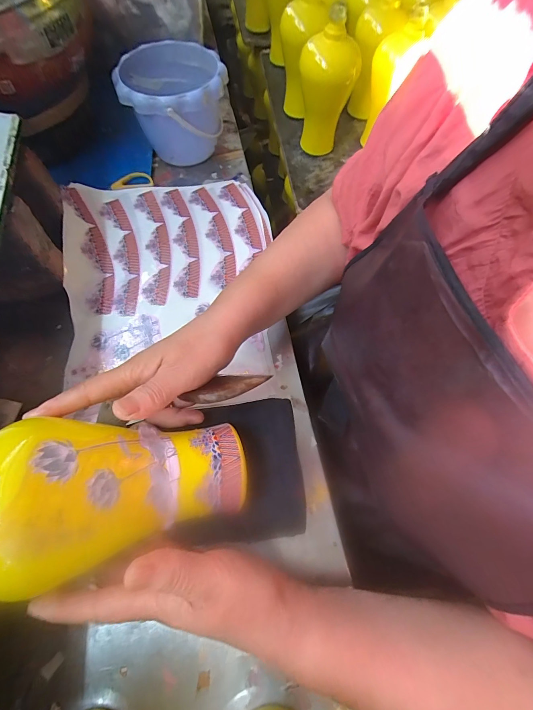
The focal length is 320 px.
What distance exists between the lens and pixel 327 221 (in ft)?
1.078

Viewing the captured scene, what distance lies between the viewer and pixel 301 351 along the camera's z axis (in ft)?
1.464

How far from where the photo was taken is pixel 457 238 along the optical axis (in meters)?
0.195

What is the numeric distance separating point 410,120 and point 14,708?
54.1cm

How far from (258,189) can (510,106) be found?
1110 millimetres

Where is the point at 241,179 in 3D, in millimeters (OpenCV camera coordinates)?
(-41, -294, 532)

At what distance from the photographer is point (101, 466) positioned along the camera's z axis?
194 millimetres

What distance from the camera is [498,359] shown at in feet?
0.532

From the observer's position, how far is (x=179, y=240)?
0.466 metres

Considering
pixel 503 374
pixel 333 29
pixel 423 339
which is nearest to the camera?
pixel 503 374

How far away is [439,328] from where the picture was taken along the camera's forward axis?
7.27 inches

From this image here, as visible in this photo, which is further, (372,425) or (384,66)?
(384,66)

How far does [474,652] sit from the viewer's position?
215mm

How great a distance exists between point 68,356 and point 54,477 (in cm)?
24.9

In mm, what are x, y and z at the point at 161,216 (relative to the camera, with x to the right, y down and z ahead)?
(-161, -213, 489)

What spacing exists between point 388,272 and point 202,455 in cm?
18.3

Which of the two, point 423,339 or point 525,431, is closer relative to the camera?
point 525,431

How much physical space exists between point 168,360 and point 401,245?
0.179 meters

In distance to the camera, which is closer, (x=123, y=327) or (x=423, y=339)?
(x=423, y=339)

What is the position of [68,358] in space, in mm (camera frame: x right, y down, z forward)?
(-238, 5, 382)

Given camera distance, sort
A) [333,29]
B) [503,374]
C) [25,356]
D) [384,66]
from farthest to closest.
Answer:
1. [384,66]
2. [333,29]
3. [25,356]
4. [503,374]

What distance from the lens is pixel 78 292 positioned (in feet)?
1.367

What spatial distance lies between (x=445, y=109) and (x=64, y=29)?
468 mm
